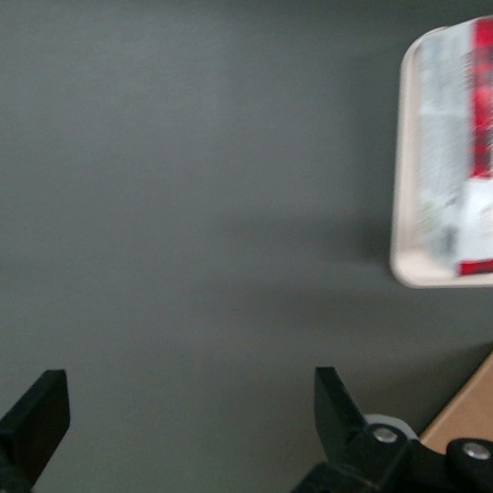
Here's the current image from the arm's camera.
Query: What's the fingertip-to-target distance if the target is the box @ (477, 145) in mm?
Result: 311 mm
